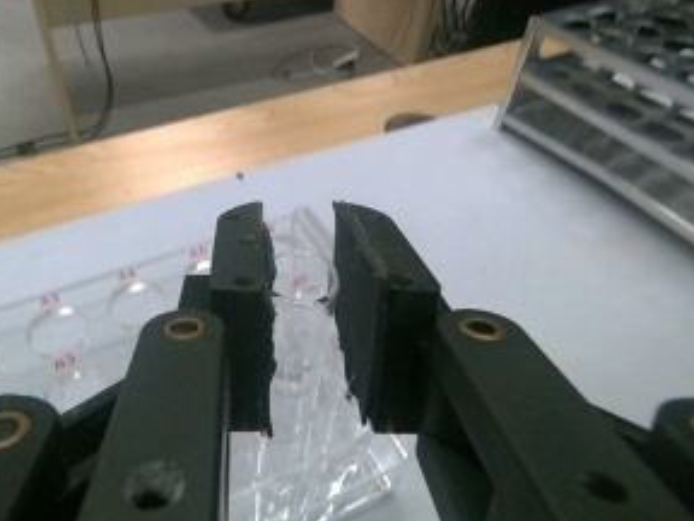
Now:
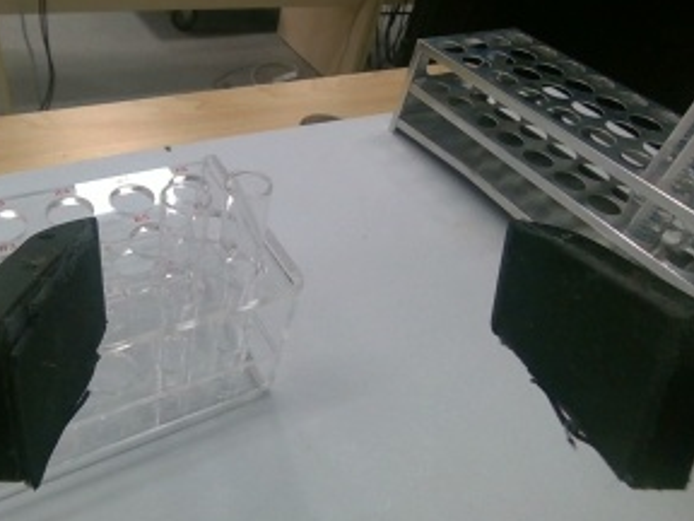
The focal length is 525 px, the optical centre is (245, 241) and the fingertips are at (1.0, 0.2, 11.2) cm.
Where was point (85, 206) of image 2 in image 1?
[156, 290]
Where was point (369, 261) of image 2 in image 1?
[494, 303]
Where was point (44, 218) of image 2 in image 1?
[107, 314]
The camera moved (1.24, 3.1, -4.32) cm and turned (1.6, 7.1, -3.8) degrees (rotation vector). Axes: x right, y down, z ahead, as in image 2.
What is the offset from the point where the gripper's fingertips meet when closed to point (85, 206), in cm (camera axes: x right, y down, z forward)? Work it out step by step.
Match in image 1: (156, 290)
Lens distortion: small
Without the rotation = (156, 290) rotated by (-1.6, -7.1, 3.8) degrees = (83, 298)
Parallax in y = 298 - 206 = 92 px
Pixels from centre = 298 - 241 = 57 px
Depth = (focal length * move down - pixels from centre * move ahead) / parallax = (525 * 3.1 - 57 * (-4.32)) / 92 = (1627.5 - (-246.24)) / 92 = 1873.74 / 92 = 20.4 cm
Right of the camera = (x - centre x) * depth / focal length = (85 - 245) * 20.4 / 525 = -6.2 cm
Down from the camera = (y - centre y) * depth / focal length = (206 - 241) * 20.4 / 525 = -1.4 cm
From the fingertips = (right, down, depth) - fingertips = (-6.2, -1.4, 20.4) - (1.0, 0.2, 11.2) = (-7.2, -1.6, 9.2) cm
Between the fingers? no
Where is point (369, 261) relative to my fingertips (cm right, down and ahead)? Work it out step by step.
Match in image 1: (494, 303)
Lens distortion: small
Without the rotation = (494, 303) rotated by (-1.6, -7.1, 3.8) degrees = (414, 328)
Parallax in y = 328 - 261 = 67 px
Pixels from centre = 328 - 241 = 87 px
Depth = (focal length * move down - pixels from centre * move ahead) / parallax = (525 * 3.1 - 87 * (-4.32)) / 67 = (1627.5 - (-375.84)) / 67 = 2003.34 / 67 = 29.9 cm
Right of the camera = (x - centre x) * depth / focal length = (369 - 245) * 29.9 / 525 = 7.1 cm
Down from the camera = (y - centre y) * depth / focal length = (261 - 241) * 29.9 / 525 = 1.1 cm
From the fingertips = (right, down, depth) - fingertips = (7.1, 1.1, 29.9) - (1.0, 0.2, 11.2) = (6.1, 0.9, 18.7) cm
Between the fingers? no
